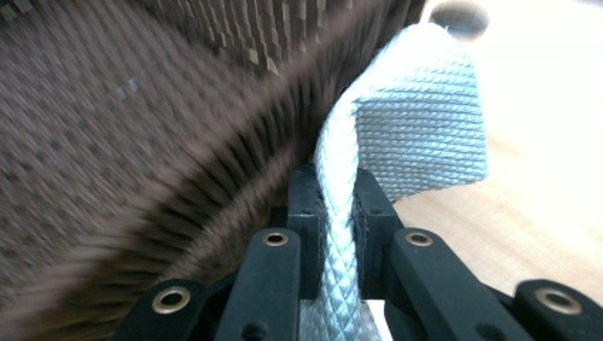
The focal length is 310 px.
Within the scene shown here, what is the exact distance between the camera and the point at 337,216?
84 millimetres

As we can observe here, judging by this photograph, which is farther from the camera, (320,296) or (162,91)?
(162,91)

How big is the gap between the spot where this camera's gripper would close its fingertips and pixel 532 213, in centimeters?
14.3

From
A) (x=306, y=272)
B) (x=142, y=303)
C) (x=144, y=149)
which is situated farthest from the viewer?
(x=144, y=149)

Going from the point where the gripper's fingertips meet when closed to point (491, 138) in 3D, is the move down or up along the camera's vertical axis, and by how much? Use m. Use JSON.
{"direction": "up", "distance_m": 0.028}

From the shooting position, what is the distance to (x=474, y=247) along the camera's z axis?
0.170 meters

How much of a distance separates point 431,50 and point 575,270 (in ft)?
0.500

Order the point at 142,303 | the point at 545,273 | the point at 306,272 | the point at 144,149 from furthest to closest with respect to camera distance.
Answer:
the point at 144,149, the point at 545,273, the point at 306,272, the point at 142,303

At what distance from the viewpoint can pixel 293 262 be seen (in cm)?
6.3

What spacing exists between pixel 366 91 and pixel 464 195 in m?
0.128

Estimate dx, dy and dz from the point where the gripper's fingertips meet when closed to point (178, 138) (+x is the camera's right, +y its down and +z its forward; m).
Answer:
(-0.097, -0.029, 0.109)

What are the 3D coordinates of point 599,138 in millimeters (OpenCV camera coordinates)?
(194, -21, 200)

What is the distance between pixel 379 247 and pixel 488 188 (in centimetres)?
14.7

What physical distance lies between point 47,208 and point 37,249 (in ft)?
0.092

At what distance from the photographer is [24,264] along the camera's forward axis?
184 millimetres

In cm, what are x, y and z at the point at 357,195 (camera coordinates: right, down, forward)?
(1.5, 0.7, 8.4)

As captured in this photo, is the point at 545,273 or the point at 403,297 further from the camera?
the point at 545,273

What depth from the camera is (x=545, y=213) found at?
0.582 feet

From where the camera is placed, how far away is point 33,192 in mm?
210

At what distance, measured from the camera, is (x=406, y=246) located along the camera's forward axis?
0.067 m

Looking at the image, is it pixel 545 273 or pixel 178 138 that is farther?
pixel 178 138

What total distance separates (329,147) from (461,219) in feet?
0.418

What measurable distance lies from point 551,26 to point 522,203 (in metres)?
0.178

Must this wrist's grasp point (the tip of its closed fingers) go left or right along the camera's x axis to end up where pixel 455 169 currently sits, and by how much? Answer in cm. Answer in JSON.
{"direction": "right", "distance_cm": 5.1}

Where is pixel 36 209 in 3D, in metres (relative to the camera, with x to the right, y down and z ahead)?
(-0.175, 0.026, 0.203)

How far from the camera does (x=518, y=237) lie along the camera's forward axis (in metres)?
0.171

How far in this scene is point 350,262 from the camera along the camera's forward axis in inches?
3.10
